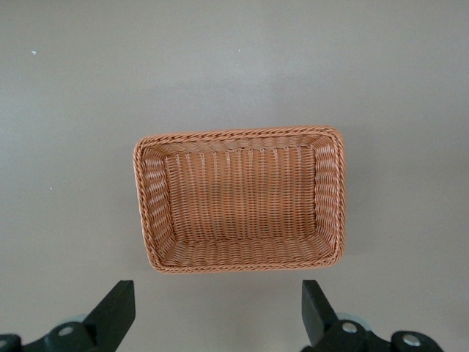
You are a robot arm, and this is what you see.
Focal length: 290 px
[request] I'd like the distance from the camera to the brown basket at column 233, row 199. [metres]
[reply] 0.528 m
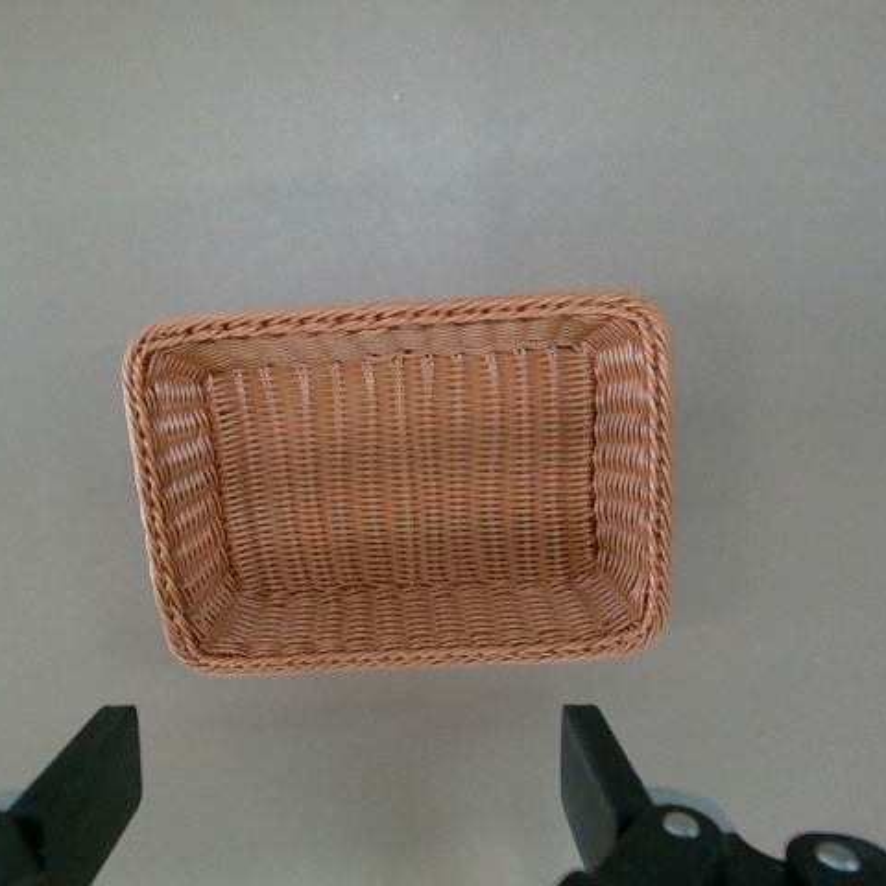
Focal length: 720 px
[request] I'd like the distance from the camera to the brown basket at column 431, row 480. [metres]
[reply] 0.514 m
